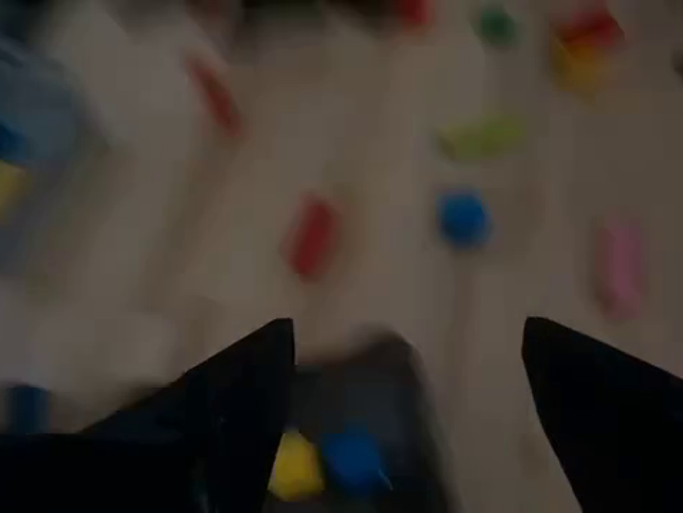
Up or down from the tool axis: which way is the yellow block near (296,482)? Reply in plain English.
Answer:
For pointing at the yellow block near (296,482), the required vertical shift in the end effector's frame is down.
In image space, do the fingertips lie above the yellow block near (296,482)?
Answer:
Yes.
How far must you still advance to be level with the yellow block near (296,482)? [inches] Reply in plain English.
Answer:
For the fingertips to be even with the yellow block near (296,482), the arm must advance 5.4 in.
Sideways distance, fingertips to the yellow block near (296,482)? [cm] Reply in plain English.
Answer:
The arm's lateral step to align the jaws with the yellow block near (296,482) is 5.9 cm left.
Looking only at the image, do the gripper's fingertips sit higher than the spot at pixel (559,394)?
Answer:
Yes.
